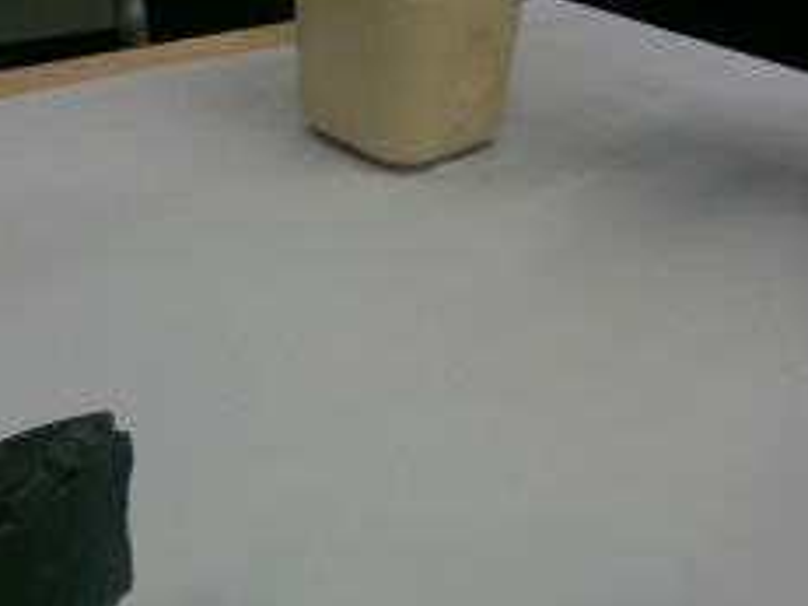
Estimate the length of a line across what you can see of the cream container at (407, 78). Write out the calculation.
Physical size ≈ 9.7 cm
Edges: (299, 82), (505, 82)
Size in the image = 505 - 299 = 206 px
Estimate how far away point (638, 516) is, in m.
0.206
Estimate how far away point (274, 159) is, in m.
0.351
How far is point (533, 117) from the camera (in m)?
0.425
